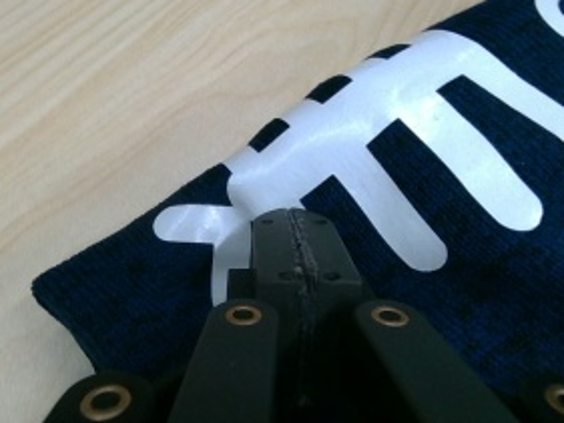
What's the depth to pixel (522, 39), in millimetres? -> Around 144 millimetres
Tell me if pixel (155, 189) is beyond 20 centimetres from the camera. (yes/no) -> No
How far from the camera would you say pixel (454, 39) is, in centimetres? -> Around 14.0 centimetres
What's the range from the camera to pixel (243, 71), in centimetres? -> Around 15.5 centimetres
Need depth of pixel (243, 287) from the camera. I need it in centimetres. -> Around 8.7 centimetres
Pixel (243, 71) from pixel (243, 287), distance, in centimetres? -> Around 9.4 centimetres
